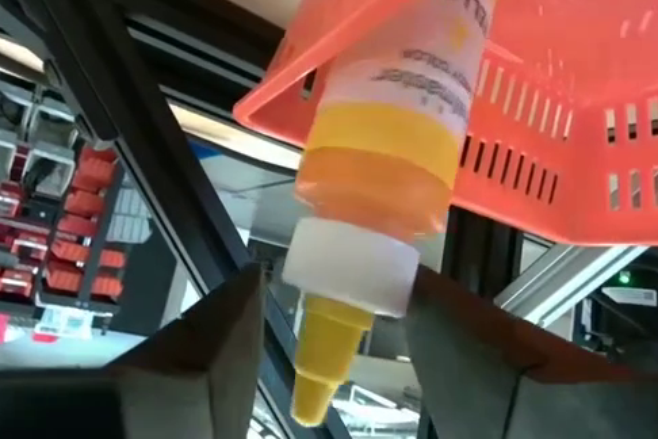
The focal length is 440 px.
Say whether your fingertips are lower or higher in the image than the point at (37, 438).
higher
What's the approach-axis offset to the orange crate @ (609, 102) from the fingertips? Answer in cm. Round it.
7 centimetres
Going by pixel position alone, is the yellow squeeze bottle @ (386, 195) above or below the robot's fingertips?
above
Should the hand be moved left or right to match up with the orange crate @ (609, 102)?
right
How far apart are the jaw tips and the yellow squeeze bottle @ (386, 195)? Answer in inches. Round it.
1 inch
